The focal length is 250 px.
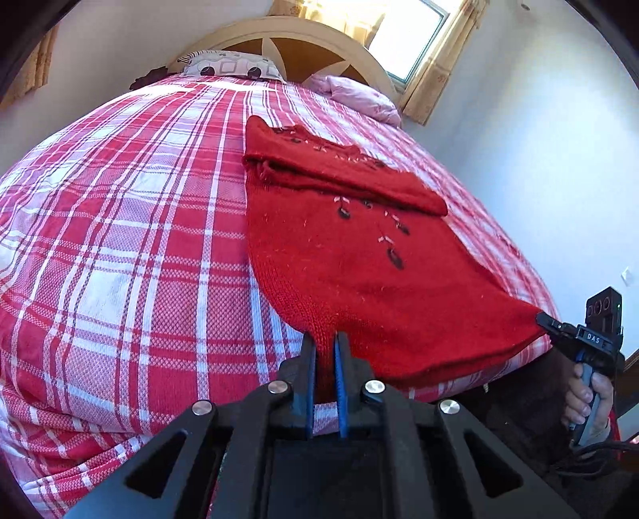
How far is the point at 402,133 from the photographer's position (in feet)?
4.26

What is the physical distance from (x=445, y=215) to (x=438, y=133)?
201.8cm

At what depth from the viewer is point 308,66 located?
127.1cm

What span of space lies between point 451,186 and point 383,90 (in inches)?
50.98

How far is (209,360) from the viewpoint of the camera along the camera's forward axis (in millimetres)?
141

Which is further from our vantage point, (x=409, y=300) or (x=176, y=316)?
(x=409, y=300)

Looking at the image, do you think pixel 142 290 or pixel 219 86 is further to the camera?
pixel 219 86

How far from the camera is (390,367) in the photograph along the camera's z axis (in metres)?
0.17

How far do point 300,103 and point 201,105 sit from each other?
1.559 ft

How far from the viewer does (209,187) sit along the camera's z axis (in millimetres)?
249

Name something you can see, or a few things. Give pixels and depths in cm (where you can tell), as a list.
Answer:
- round headboard (303, 44)
- bed (120, 224): 16.8 cm
- patterned pillow (229, 65)
- red knitted sweater (359, 256): 25.2 cm
- pink pillow (356, 97): 114.4 cm

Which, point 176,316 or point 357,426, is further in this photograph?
point 176,316

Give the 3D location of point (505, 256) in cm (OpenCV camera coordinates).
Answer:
(45.1, -4.6, 48.2)

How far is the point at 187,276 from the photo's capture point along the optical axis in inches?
6.67

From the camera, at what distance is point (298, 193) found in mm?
293

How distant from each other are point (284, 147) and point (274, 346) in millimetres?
300

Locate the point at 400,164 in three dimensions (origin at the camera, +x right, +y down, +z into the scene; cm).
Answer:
(22.7, -32.0, 63.0)

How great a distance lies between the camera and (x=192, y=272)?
17.4cm
